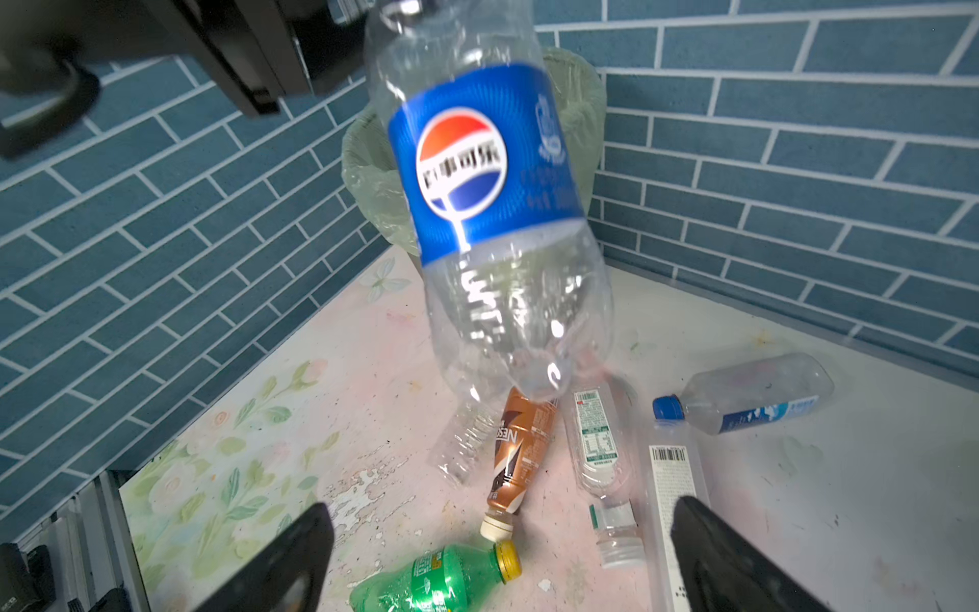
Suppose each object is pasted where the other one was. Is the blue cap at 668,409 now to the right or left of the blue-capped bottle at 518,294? left
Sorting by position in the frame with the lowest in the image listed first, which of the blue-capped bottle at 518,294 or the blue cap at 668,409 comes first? the blue cap
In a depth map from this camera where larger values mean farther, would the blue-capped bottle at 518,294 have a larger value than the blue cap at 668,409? no
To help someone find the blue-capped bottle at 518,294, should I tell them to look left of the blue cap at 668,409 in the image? yes
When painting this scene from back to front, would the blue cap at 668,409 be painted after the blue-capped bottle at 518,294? no
